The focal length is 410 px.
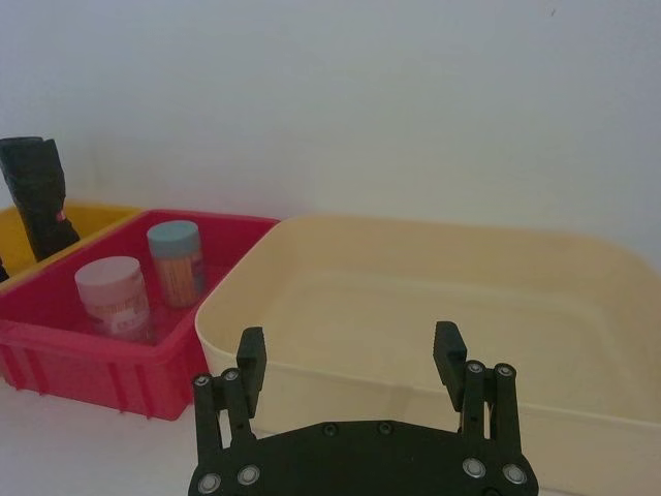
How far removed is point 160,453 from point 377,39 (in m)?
0.35

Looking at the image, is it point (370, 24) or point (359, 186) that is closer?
point (370, 24)

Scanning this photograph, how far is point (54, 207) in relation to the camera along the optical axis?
0.44m

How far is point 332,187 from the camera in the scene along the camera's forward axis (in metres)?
0.44

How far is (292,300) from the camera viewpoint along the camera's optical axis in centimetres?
41.8

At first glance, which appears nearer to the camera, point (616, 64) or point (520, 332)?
point (616, 64)

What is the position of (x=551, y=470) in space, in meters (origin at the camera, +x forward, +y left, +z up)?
(0.221, -0.123, -0.122)

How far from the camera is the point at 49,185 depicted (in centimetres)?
42.8

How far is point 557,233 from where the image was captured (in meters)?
0.38

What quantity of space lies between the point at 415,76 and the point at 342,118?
0.254 ft

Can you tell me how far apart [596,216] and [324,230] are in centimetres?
25.9

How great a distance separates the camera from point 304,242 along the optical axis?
0.45m

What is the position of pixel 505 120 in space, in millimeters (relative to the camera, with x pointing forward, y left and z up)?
(345, -152, 109)

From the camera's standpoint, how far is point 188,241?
396mm

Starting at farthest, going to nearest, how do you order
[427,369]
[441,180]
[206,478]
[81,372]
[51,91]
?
1. [51,91]
2. [441,180]
3. [427,369]
4. [81,372]
5. [206,478]

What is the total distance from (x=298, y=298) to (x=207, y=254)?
14.2 centimetres

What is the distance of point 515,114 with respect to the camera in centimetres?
33.9
